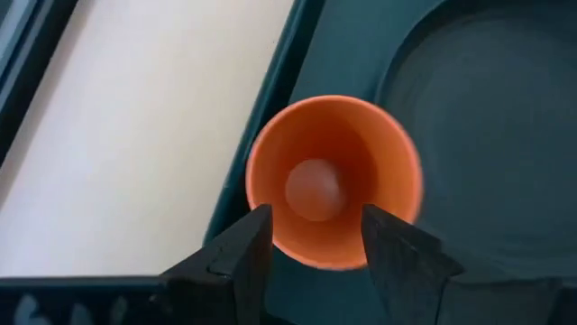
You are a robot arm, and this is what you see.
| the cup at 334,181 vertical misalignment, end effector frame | 26 millimetres down. |
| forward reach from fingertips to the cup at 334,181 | 95 millimetres. |
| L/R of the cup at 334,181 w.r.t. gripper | Right. |
